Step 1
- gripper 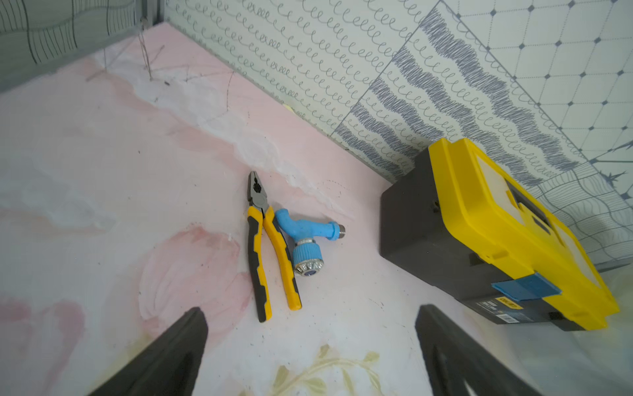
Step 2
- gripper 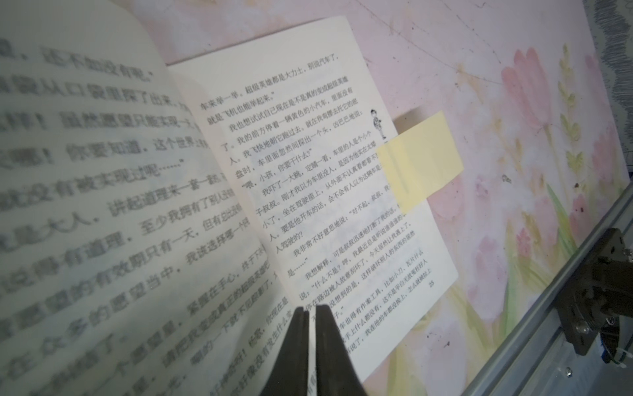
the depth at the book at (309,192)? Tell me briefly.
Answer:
Looking through the camera, the book at (309,192) is about 0.137 m away.
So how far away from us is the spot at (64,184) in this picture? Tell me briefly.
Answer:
The distance from the camera to the spot at (64,184) is 0.065 m.
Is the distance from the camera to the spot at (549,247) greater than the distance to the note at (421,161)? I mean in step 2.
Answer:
Yep.
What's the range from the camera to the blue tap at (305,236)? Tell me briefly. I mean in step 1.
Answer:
The estimated depth of the blue tap at (305,236) from the camera is 0.295 m.
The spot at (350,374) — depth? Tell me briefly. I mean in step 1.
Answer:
The spot at (350,374) lies at roughly 0.264 m from the camera.
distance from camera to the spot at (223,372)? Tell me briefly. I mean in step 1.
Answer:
The spot at (223,372) is at a depth of 0.206 m.
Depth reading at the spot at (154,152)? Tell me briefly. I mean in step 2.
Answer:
The spot at (154,152) sits 0.086 m from the camera.
